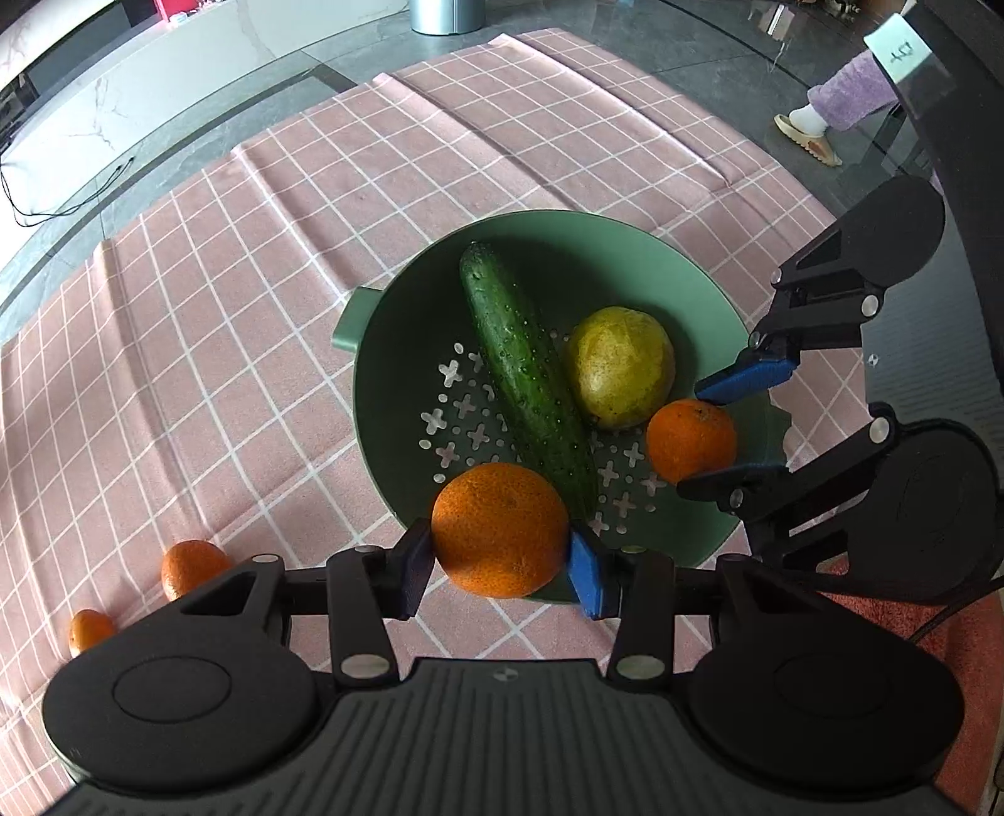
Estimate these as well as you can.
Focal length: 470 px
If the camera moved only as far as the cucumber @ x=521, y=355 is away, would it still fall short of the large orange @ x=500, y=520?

no

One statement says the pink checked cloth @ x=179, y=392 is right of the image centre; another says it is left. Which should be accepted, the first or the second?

the second

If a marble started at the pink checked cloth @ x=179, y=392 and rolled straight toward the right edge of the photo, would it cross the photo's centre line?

yes

